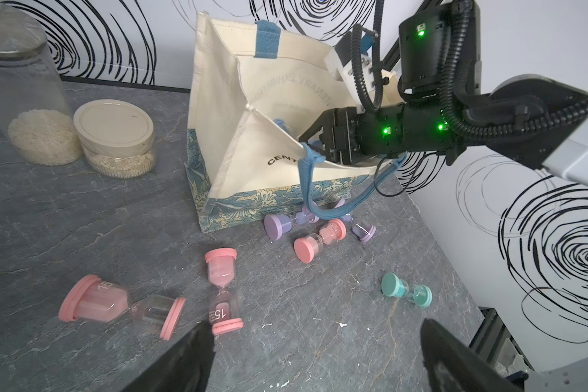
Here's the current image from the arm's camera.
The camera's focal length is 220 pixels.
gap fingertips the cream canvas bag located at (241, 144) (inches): 7.5
